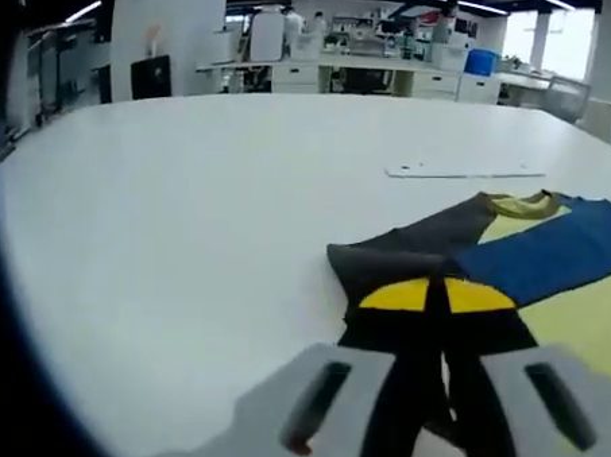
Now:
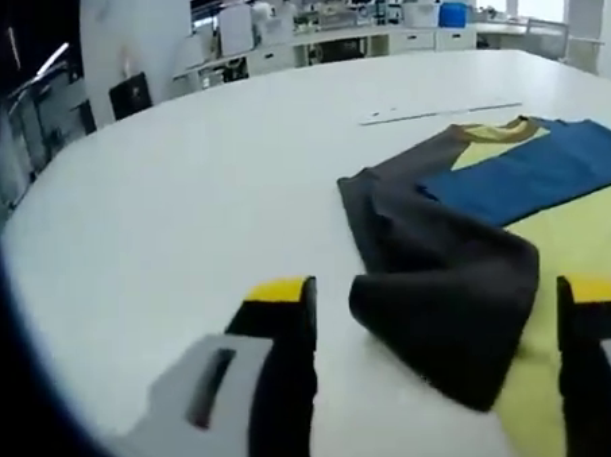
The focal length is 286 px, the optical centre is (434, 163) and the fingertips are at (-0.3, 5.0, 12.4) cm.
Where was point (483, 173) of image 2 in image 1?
[508, 250]
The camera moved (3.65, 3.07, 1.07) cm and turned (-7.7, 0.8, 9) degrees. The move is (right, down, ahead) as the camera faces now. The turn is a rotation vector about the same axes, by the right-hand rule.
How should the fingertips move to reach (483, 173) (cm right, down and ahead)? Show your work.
Match in image 1: (508, 250)
Lens distortion: too large to triangulate
Depth by eye ≈ 29.8 cm
Right of the camera = (x - centre x) · depth / focal length = (483 - 434) · 29.8 / 286 = 5.1 cm
Down from the camera = (y - centre y) · depth / focal length = (173 - 163) · 29.8 / 286 = 1.0 cm
Offset = (right, down, depth) - fingertips = (5.1, 1.0, 29.8) - (-0.3, 5.0, 12.4) = (5.4, -4.0, 17.4) cm
Between the fingers? no
